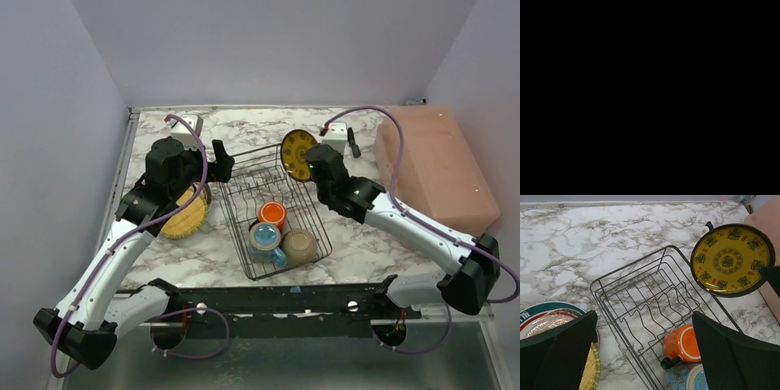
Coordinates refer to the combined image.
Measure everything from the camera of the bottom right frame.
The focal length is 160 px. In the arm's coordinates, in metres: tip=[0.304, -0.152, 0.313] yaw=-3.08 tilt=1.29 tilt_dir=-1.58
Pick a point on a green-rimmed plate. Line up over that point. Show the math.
Green-rimmed plate: at (536, 310)
Going straight down, the gripper lands at: (624, 342)
Gap right in the picture ≈ -0.200 m
Gap up in the picture ≈ 0.063 m
Picture right, in the arm's axes = (cos(yaw), sin(yaw)) = (cos(-3.08), sin(-3.08)) = (-0.998, -0.062)
Picture up, in the arm's axes = (-sin(yaw), cos(yaw)) = (0.062, -0.998)
Move = gap right · picture right + gap up · picture up = -0.200 · (-0.998, -0.062) + 0.063 · (0.062, -0.998) = (0.204, -0.050) m
Target = tip + move = (0.304, -0.152) + (0.204, -0.050) = (0.508, -0.202) m
Distance to move = √(0.204² + (-0.050)²) = 0.210 m
Lined up to begin with (within 0.02 m)? 0.210 ≥ 0.02, so no
